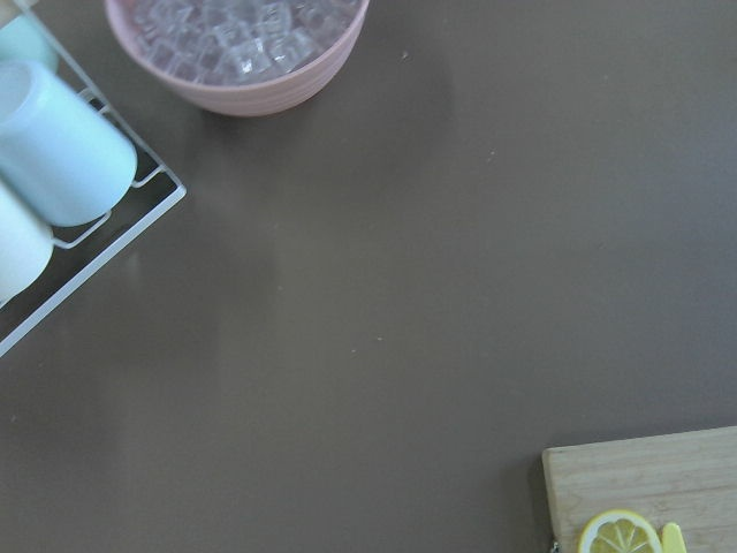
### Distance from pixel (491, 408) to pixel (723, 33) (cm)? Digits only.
40.7

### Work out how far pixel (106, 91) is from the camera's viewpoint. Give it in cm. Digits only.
49.7

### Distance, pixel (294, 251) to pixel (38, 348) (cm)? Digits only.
22.3

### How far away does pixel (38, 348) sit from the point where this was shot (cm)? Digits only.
43.8

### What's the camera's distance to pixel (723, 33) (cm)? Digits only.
49.0

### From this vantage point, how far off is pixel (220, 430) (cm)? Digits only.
41.9

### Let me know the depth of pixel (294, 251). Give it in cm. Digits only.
45.4

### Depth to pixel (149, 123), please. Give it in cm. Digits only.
48.8

